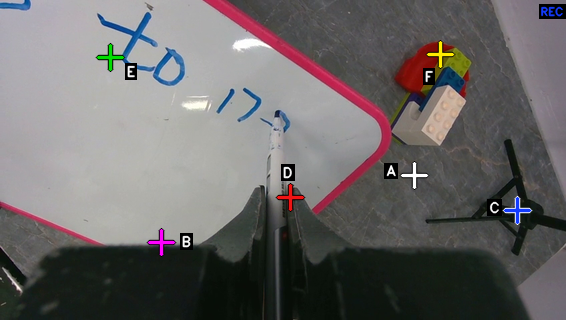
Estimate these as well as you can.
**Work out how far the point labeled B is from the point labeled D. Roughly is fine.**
Estimated: 20 centimeters.

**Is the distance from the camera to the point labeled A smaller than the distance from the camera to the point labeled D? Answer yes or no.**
no

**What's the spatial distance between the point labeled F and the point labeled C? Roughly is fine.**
They're about 24 centimeters apart.

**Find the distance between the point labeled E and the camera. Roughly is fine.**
It's about 17 centimeters away.

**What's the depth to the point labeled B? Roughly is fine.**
Depth: 28 centimeters.

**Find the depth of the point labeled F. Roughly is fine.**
37 centimeters.

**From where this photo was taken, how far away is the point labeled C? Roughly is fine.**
I'd estimate 39 centimeters.

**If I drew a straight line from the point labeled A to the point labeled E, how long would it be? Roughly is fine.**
39 centimeters

